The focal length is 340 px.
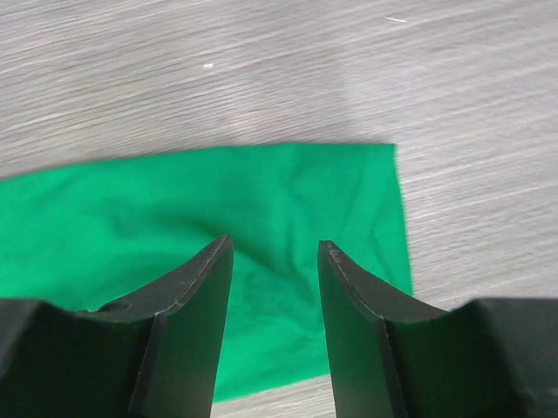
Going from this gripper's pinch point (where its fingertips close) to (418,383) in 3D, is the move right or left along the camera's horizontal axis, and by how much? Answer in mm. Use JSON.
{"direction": "right", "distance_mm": 24}

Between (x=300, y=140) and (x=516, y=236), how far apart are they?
0.18 m

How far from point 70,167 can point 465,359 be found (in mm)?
255

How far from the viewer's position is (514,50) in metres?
0.24

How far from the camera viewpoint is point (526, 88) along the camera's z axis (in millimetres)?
240

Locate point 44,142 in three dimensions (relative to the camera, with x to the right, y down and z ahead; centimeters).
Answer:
(-16.4, -4.6, 23.5)

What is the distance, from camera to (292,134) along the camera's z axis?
24.0 centimetres

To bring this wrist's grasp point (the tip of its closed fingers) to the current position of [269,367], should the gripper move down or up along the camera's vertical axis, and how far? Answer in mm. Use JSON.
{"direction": "down", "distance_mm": 106}

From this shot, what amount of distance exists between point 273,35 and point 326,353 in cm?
23.5

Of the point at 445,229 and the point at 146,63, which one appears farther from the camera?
the point at 445,229

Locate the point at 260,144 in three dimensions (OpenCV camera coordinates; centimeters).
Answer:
(-1.4, -4.4, 23.9)

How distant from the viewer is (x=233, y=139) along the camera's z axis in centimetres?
23.9

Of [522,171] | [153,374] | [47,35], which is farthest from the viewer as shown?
[522,171]

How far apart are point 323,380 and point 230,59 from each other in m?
0.25

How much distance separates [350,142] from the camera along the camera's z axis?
0.24m

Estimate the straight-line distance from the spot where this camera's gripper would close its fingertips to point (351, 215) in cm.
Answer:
10.5

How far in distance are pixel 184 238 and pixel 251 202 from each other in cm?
5.3

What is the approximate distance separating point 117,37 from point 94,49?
0.02m

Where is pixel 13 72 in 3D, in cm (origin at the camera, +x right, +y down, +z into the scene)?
(-18.0, -9.2, 22.8)

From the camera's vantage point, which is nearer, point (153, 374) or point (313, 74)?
point (153, 374)

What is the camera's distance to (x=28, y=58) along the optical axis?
0.743 ft

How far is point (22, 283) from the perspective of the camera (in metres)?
0.24

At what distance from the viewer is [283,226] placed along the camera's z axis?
0.24m

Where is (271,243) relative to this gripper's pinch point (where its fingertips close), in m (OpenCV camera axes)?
(-0.003, 0.006, 0.091)

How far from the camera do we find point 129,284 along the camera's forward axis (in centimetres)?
24.5

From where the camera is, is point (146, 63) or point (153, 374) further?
point (146, 63)

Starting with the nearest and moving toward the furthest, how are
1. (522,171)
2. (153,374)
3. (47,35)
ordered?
(153,374) → (47,35) → (522,171)
